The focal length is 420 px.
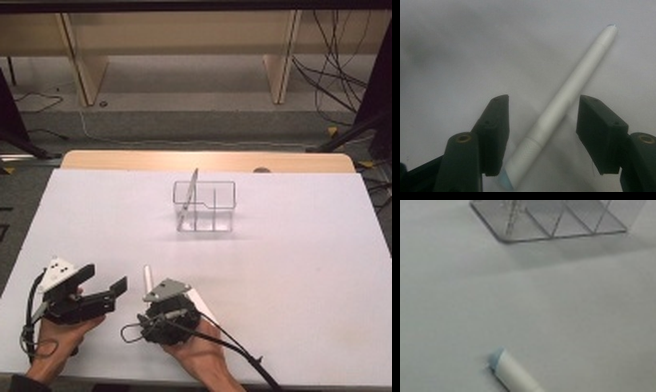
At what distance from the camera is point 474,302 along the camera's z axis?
0.241 m

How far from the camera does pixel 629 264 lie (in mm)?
328

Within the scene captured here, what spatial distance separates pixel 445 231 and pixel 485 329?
3.72 inches

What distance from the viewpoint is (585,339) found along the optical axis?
0.246 m

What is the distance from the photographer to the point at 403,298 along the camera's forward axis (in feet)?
0.737

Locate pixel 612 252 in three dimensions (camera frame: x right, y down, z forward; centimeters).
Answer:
(6.3, -3.2, 33.4)

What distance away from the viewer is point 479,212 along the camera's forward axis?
12.35 inches

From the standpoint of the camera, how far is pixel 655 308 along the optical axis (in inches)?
11.50

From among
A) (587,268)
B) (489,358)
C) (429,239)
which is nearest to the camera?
(489,358)

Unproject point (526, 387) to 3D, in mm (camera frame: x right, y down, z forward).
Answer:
(-1, 42, 192)

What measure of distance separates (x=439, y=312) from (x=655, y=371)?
125 millimetres

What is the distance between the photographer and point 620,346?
0.251 m

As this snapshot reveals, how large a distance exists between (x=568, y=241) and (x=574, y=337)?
0.348 ft

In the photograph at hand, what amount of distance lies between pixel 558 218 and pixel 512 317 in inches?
3.95

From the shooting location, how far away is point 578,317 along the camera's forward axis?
0.259 m

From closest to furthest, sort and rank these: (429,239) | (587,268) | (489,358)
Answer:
(489,358) → (429,239) → (587,268)

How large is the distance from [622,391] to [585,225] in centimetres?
14.8

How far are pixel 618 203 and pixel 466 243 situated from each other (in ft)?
0.402

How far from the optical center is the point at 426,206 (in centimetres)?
30.8

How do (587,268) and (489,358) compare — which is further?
(587,268)

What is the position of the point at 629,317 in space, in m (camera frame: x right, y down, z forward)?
(0.064, 0.015, 0.275)

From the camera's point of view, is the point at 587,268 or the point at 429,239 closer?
the point at 429,239
